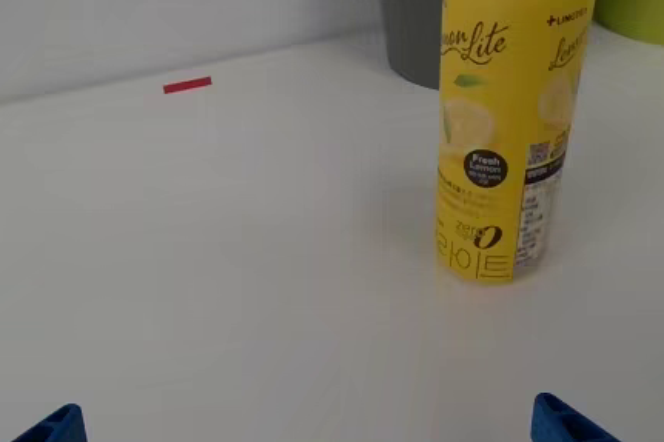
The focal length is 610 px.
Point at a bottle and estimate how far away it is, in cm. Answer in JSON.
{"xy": [516, 17], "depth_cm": 23.9}
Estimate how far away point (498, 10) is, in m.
0.24
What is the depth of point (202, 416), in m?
0.29
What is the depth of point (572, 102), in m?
0.27
